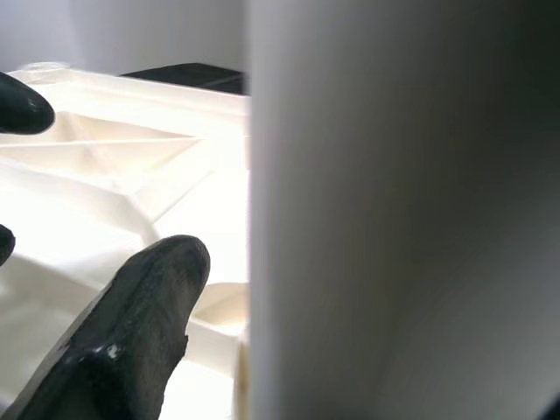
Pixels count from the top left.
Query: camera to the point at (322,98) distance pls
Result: ~107mm.
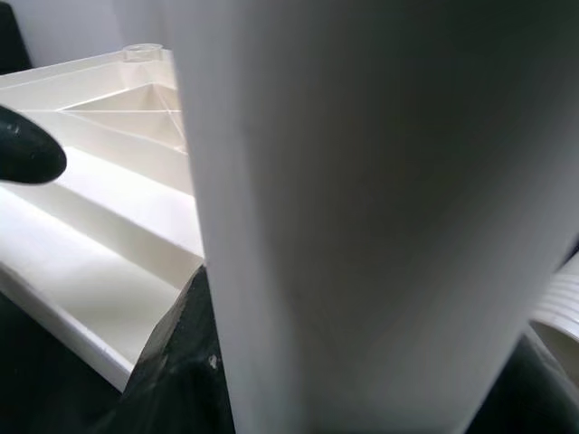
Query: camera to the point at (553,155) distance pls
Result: ~48mm.
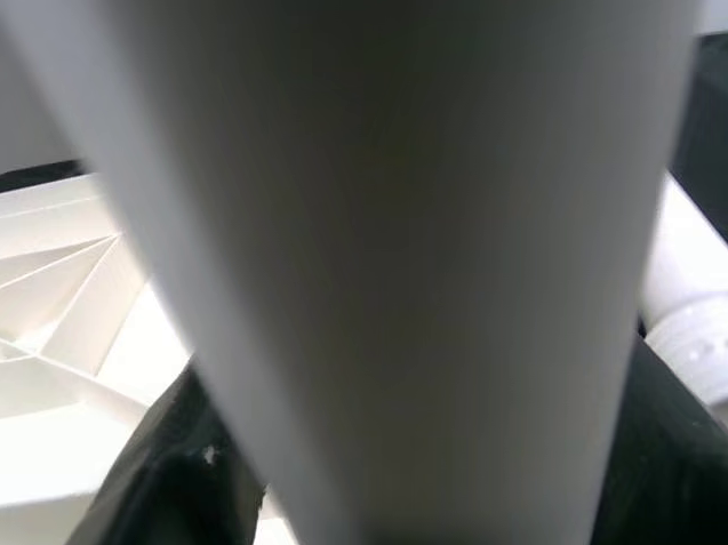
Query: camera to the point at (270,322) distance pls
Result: ~60mm.
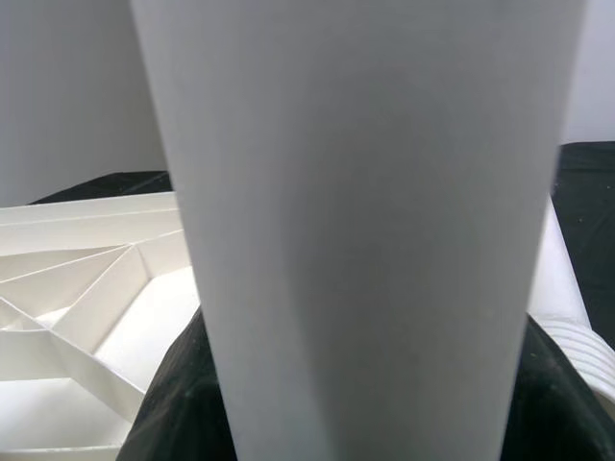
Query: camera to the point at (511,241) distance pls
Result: ~51mm.
